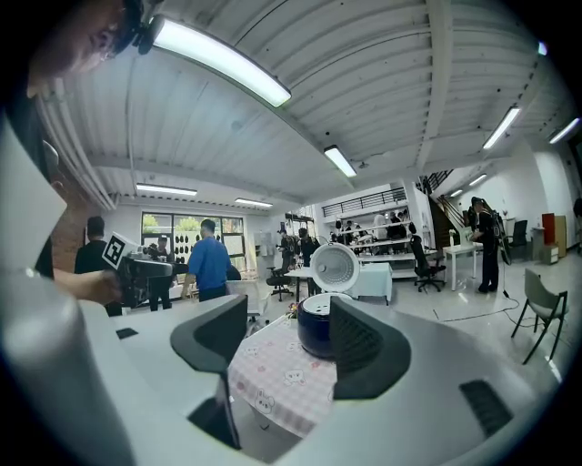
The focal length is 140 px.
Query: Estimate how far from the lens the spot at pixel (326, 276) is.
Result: 73.1 centimeters
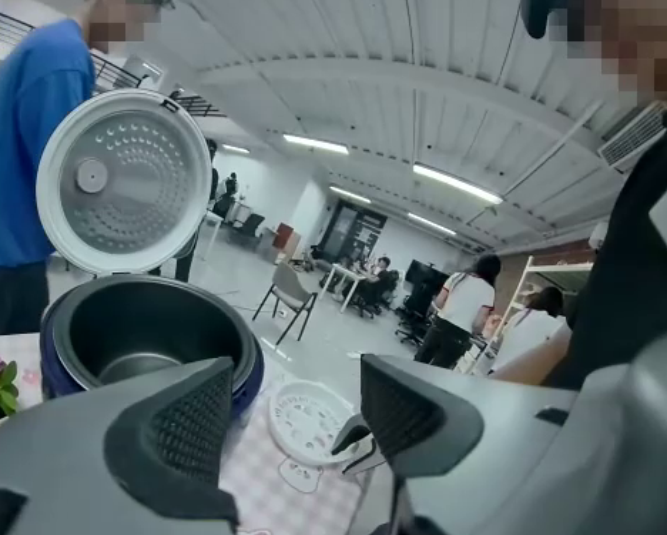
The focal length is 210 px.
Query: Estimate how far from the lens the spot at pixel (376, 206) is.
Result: 510.5 centimeters
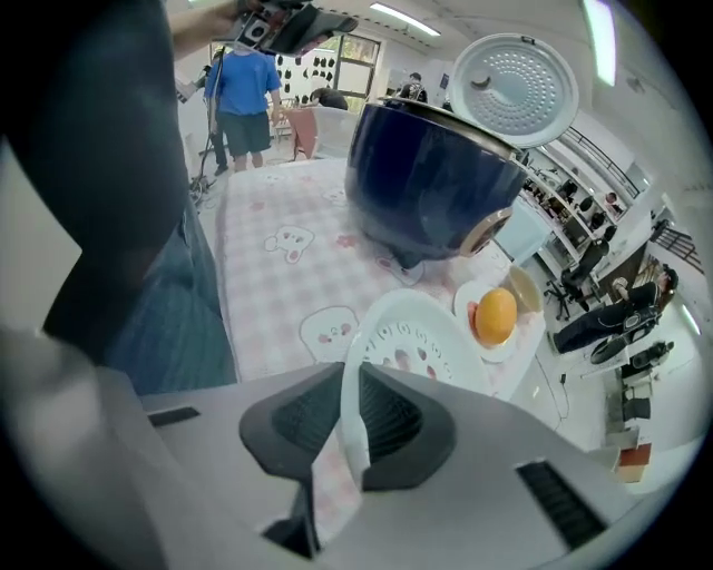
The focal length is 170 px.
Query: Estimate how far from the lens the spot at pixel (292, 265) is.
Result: 26.0 centimeters
